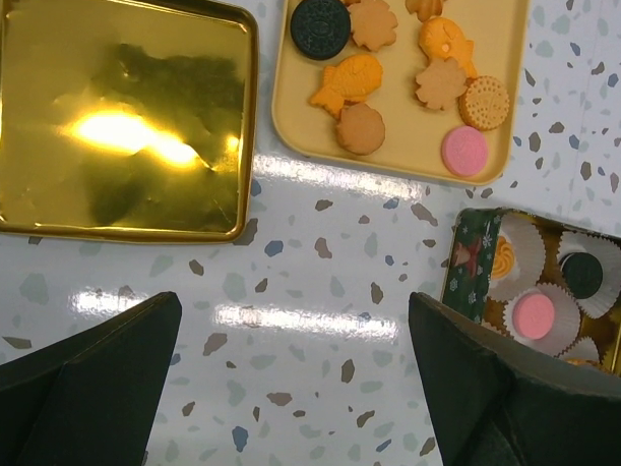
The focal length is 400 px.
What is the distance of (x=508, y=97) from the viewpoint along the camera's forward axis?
1.188ft

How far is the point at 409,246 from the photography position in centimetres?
34.9

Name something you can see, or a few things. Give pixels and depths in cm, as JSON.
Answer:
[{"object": "tray", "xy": [115, 109], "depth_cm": 28.1}, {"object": "bare table", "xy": [292, 303], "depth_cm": 32.3}]

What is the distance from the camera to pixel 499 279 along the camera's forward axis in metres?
0.358

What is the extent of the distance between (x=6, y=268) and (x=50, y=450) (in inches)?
9.88

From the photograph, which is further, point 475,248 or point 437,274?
point 437,274

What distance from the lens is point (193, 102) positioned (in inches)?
11.58

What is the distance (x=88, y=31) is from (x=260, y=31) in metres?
0.121

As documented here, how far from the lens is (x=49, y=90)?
0.270m

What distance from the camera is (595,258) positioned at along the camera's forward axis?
1.250 ft

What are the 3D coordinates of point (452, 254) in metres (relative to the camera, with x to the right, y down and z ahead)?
(0.129, 0.020, 0.356)

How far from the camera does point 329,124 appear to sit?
1.053 feet

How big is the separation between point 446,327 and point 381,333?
0.811ft

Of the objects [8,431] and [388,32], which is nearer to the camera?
[8,431]

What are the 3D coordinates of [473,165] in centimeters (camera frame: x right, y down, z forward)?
(14.5, -6.0, 35.1)

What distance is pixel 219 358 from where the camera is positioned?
31.0 centimetres

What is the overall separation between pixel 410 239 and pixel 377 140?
93 millimetres
